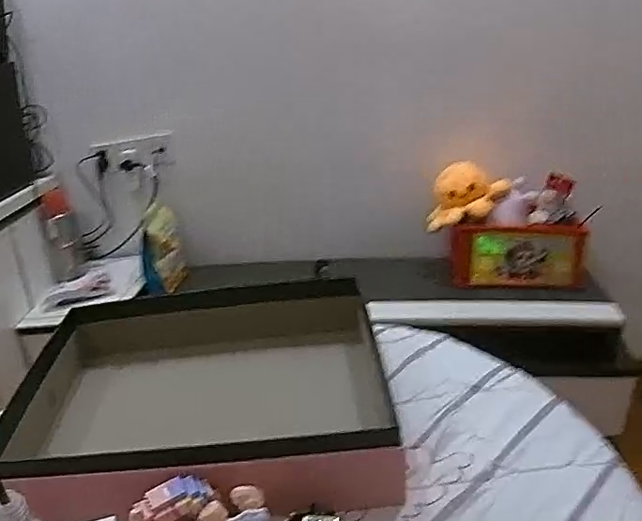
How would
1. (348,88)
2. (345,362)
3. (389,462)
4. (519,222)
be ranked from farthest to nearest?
(348,88) > (519,222) > (345,362) > (389,462)

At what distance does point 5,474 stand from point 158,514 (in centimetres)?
11.7

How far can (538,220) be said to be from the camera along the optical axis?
137.6 cm

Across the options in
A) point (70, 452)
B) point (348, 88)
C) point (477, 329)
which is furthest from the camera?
point (348, 88)

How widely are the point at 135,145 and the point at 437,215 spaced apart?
2.707ft

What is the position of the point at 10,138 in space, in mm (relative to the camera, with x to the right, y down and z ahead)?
(-828, -375, 1400)

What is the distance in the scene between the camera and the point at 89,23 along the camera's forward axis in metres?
1.415

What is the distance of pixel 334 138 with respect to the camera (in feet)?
4.902

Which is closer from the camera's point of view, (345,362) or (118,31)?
(345,362)

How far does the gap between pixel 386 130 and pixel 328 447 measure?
1.253 metres

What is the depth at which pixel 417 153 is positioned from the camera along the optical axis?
1.489m

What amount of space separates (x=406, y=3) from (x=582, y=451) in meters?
1.265

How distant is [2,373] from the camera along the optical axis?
124.9 cm

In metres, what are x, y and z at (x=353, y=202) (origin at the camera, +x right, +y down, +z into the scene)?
(0.085, -0.157, 1.549)

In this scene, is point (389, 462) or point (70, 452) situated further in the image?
point (70, 452)

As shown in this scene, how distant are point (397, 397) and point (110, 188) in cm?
134.6

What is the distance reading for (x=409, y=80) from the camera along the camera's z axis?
1.426m

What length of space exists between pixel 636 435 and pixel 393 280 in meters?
0.800

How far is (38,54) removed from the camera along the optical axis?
4.750ft

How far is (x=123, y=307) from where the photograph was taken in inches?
20.80

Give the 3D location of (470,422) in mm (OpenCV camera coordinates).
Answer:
(110, 116, 402)

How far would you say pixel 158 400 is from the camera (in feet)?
1.503

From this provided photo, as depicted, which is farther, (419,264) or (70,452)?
(419,264)
